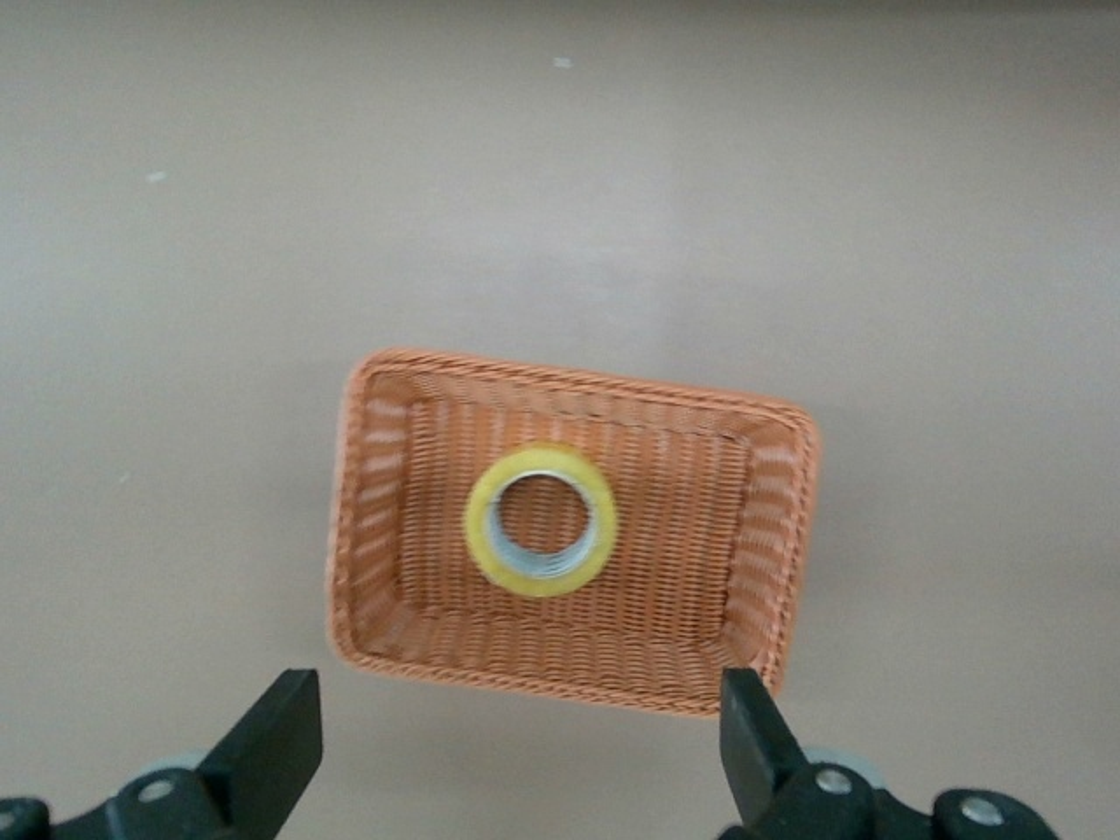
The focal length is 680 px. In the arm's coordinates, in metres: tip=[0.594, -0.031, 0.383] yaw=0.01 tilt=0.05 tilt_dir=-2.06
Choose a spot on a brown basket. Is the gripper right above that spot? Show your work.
Brown basket: pixel (709, 471)
Spot straight below the gripper: (564, 440)
Offset right in the picture ≈ 0.119 m
Offset up in the picture ≈ -0.029 m
Picture right, in the arm's axes = (cos(yaw), sin(yaw)) = (cos(0.01), sin(0.01)) = (1.000, 0.010)
Picture up, in the arm's axes = (-sin(yaw), cos(yaw)) = (-0.010, 1.000)
Move = offset right × picture right + offset up × picture up = 0.119 × (1.000, 0.010) + (-0.029) × (-0.010, 1.000) = (0.119, -0.028) m
Target = tip + move = (0.594, -0.031) + (0.119, -0.028) = (0.713, -0.059) m
Distance to move = √(0.119² + (-0.028)²) = 0.122 m
Lined up (within 0.02 m)? 0.122 ≥ 0.02, so no
